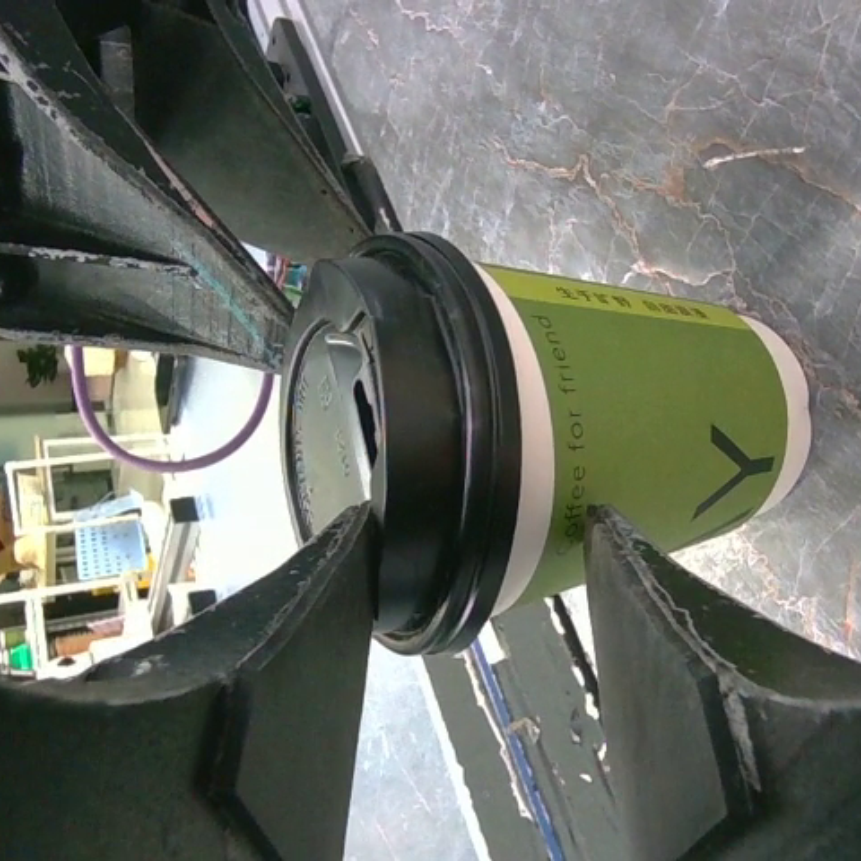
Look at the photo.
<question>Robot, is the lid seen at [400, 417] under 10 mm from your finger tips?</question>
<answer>no</answer>
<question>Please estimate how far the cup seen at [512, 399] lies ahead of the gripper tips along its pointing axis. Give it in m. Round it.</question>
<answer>around 0.01 m</answer>
